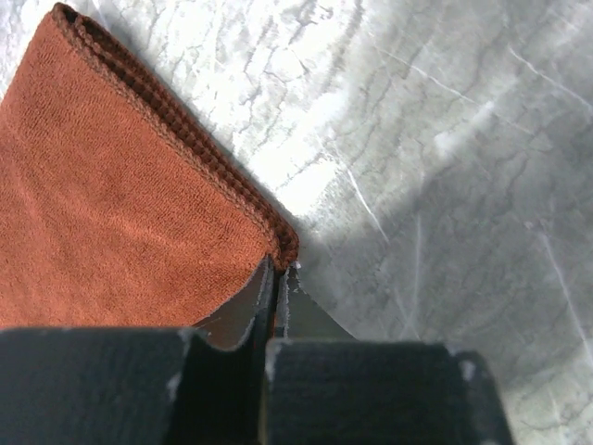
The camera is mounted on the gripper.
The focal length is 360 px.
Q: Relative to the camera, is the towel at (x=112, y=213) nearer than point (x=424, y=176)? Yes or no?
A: no
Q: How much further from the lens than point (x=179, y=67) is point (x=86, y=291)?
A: 26 mm
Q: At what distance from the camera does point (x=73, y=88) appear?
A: 152 mm
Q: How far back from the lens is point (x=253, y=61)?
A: 144 mm
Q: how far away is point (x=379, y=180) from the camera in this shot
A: 136 mm
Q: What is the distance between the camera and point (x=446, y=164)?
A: 127 mm
